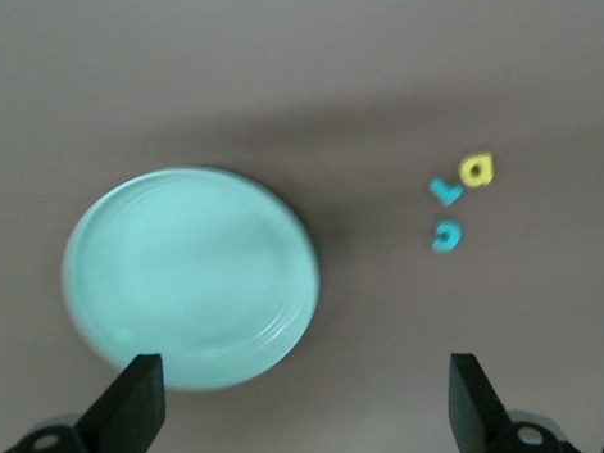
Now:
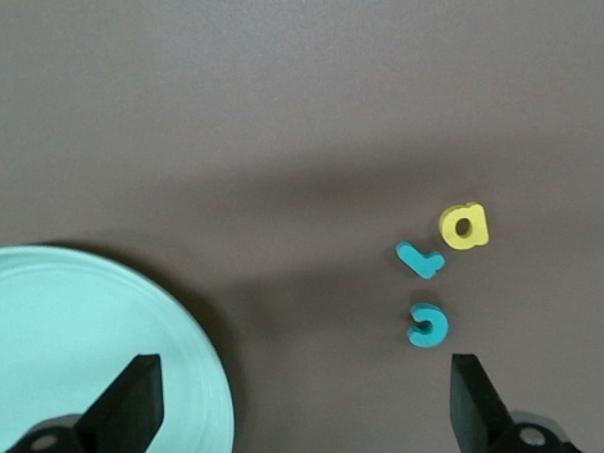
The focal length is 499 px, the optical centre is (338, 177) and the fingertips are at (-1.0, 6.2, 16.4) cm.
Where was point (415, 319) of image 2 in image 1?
[437, 232]
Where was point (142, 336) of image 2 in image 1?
[256, 234]
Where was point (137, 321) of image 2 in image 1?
[253, 223]
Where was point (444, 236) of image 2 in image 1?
[461, 177]
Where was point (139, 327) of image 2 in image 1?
[254, 228]
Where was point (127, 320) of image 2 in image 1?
[245, 223]
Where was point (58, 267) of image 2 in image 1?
[201, 183]
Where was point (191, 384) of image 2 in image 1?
[287, 268]
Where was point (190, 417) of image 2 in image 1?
[283, 290]
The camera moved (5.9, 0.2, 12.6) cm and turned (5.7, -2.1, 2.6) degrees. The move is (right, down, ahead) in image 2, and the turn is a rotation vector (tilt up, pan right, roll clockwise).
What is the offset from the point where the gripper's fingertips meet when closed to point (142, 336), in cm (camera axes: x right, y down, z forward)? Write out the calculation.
Same point in image 1: (256, 234)
Lens distortion: small
Without the rotation = (256, 234) rotated by (-5.7, 2.1, -2.6) degrees = (277, 288)
Shift in x = 277 - 142 = 135 px
Pixels from centre = 277 - 338 = -61 px
Depth = (focal length * move right - pixels from centre * move ahead) / shift = (499 * 5.9 - (-61) * 12.6) / 135 = (2944.1 - (-768.6)) / 135 = 3712.7 / 135 = 27.5 cm
Right of the camera ~ -10.9 cm
Down from the camera ~ 8.9 cm
Offset = (right, down, depth) - fingertips = (-10.9, 8.9, 27.5) - (-1.0, 6.2, 16.4) = (-9.9, 2.7, 11.1) cm
Between the fingers? no
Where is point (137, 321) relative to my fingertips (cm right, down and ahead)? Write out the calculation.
Same point in image 1: (253, 223)
Lens distortion: small
Without the rotation = (253, 223) rotated by (-5.7, 2.1, -2.6) degrees = (274, 277)
Shift in x = 274 - 137 = 137 px
Pixels from centre = 274 - 338 = -64 px
Depth = (focal length * move right - pixels from centre * move ahead) / shift = (499 * 5.9 - (-64) * 12.6) / 137 = (2944.1 - (-806.4)) / 137 = 3750.5 / 137 = 27.4 cm
Right of the camera = (x - centre x) * depth / focal length = (137 - 338) * 27.4 / 499 = -11.0 cm
Down from the camera = (y - centre y) * depth / focal length = (321 - 177) * 27.4 / 499 = 7.9 cm
Offset = (right, down, depth) - fingertips = (-11.0, 7.9, 27.4) - (-1.0, 6.2, 16.4) = (-10.0, 1.7, 11.0) cm
Between the fingers? no
